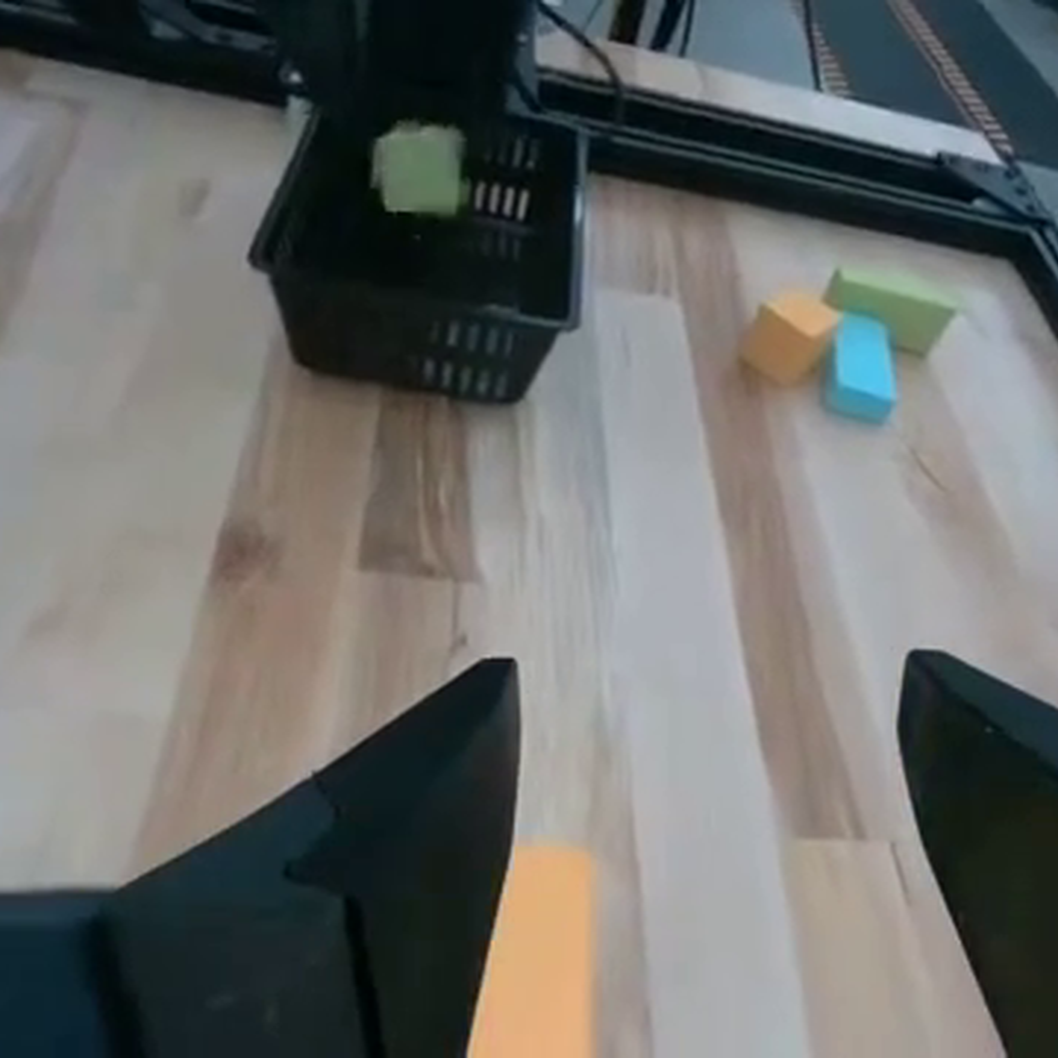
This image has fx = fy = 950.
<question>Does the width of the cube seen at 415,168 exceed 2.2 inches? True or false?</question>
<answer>False</answer>
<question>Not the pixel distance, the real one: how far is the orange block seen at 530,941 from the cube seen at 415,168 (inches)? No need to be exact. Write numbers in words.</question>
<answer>Twelve inches</answer>
